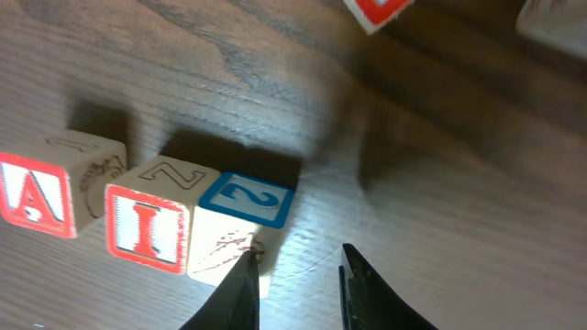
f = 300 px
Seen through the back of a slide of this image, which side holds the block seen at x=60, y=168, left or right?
Right
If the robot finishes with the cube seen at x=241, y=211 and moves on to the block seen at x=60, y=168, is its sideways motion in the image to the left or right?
Left
